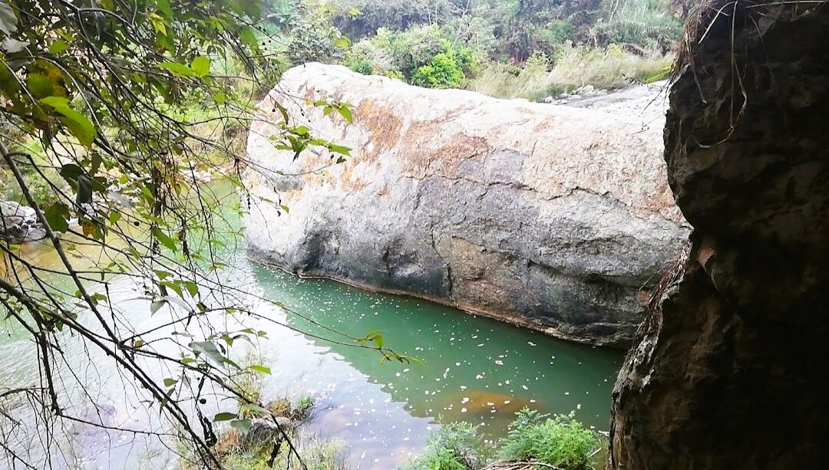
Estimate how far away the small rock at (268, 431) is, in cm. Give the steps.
Edge pixels: (244, 434), (290, 430)
Physical span ≈ 31.3 cm
Apparent span = sqrt((290 - 244)^2 + (434 - 430)^2) = 46 px
Focal length ≈ 580 px
Distance from the camera = focal length * physical span / apparent span = 580 * 31.3 / 46 = 394.7 cm
